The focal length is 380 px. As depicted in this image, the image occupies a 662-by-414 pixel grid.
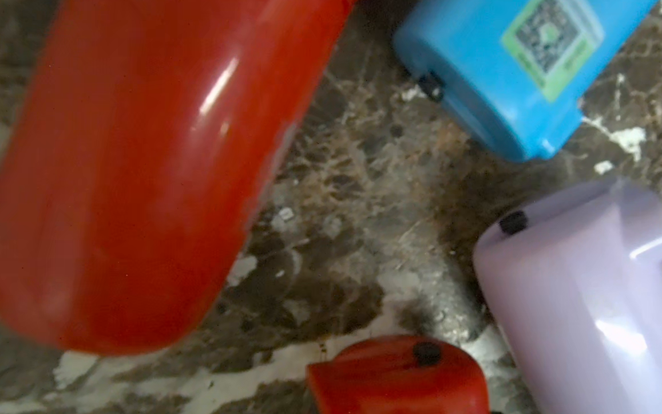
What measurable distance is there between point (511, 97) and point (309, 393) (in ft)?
0.214

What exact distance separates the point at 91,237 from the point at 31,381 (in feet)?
0.189

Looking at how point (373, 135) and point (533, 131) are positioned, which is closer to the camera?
point (533, 131)

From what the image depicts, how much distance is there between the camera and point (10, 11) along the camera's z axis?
0.293 ft

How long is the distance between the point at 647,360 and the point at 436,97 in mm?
63

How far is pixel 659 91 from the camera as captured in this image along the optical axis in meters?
0.092

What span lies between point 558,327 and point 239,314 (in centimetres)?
7.0

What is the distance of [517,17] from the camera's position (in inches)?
2.39

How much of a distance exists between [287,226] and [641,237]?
7.3 cm

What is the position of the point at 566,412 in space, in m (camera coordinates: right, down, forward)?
(0.049, 0.040, 0.072)

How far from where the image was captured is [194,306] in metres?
0.070

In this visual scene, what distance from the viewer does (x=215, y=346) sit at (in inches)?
3.78

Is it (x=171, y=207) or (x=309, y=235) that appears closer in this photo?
(x=171, y=207)

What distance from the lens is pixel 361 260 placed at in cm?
9.5

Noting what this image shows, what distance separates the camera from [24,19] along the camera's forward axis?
3.52 inches

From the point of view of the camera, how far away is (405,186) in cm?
9.3

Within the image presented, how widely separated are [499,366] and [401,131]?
0.214 ft

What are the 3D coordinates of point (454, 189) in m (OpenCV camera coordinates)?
(0.031, -0.004, 0.093)

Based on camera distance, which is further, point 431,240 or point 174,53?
point 431,240

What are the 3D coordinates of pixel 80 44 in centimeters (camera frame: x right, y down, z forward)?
(-3.3, -2.1, 6.0)

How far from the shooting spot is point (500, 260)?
7.3cm
